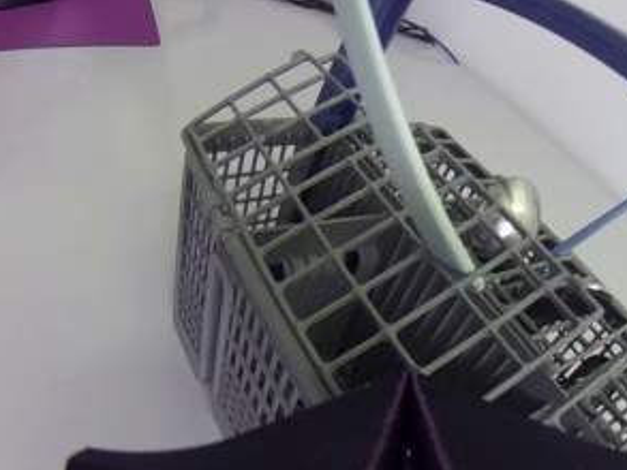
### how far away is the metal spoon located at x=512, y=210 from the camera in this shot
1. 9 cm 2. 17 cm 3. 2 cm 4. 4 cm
2

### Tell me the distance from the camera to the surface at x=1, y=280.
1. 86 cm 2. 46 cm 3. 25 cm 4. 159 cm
3

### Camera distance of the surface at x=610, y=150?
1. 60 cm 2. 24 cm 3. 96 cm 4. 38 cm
1

